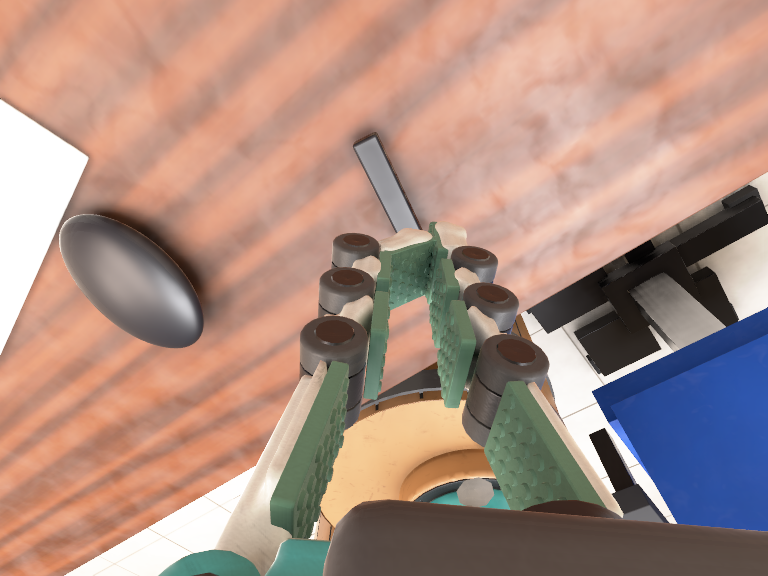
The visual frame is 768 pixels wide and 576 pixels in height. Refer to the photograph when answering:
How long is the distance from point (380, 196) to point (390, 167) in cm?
2.1

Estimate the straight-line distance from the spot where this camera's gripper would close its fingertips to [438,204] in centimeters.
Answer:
17.9

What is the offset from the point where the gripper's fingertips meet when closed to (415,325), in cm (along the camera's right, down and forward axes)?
(1.7, 3.9, 22.4)

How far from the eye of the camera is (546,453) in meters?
0.075

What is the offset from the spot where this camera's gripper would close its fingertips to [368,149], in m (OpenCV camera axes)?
(-0.021, -0.085, 0.137)

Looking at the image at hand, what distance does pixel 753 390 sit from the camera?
61.7 cm

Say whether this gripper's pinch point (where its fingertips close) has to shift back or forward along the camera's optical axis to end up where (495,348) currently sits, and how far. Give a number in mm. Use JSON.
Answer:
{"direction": "back", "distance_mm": 54}

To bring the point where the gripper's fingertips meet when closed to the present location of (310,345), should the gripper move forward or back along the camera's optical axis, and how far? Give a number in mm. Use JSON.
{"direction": "back", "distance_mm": 60}

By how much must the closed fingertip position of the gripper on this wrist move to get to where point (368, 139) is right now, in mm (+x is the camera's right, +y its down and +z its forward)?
(-21, -91, 134)

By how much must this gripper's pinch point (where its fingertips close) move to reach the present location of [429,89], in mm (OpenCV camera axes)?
(19, -121, 128)

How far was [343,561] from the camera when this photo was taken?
2.2cm

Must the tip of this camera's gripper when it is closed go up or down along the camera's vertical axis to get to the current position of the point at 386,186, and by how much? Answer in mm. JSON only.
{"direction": "up", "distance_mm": 64}

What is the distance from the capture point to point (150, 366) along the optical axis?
0.404 metres

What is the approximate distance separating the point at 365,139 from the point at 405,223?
65 millimetres

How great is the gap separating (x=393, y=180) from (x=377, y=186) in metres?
0.012

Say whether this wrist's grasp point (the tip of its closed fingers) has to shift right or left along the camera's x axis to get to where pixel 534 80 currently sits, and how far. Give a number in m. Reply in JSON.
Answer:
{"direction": "right", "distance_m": 0.085}

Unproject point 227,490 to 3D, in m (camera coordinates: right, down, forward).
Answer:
(-0.658, 0.851, 1.812)

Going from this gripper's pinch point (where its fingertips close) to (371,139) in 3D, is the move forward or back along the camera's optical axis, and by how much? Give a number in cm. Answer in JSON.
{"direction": "forward", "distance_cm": 13.3}

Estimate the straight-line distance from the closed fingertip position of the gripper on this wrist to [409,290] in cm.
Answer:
0.8

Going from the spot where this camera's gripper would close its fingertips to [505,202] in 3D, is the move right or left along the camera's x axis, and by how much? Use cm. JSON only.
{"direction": "right", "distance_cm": 7.8}
